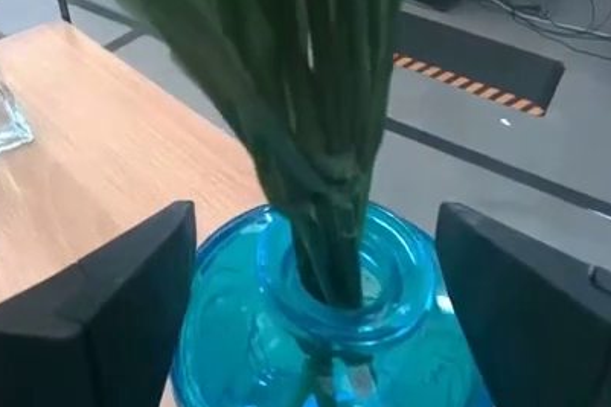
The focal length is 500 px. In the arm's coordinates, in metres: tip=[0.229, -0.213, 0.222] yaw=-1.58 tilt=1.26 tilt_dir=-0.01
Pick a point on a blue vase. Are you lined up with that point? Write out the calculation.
Blue vase: pixel (287, 360)
Going straight down, the gripper lands at: (318, 229)
Offset right in the image ≈ -0.007 m
Offset up in the image ≈ -0.022 m
Image right, in the arm's axes = (cos(yaw), sin(yaw)) = (cos(-1.58), sin(-1.58)) = (-0.009, -1.000)
Image up, in the arm's axes = (-sin(yaw), cos(yaw)) = (1.000, -0.009)
Move = offset right * image right + offset up * image up = -0.007 * (-0.009, -1.000) + (-0.022) * (1.000, -0.009) = (-0.022, 0.007) m
Target = tip + move = (0.229, -0.213) + (-0.022, 0.007) = (0.207, -0.206) m
Distance to move = sqrt((-0.022)^2 + 0.007^2) = 0.023 m
Lined up (within 0.02 m)? 0.023 >= 0.02, so no
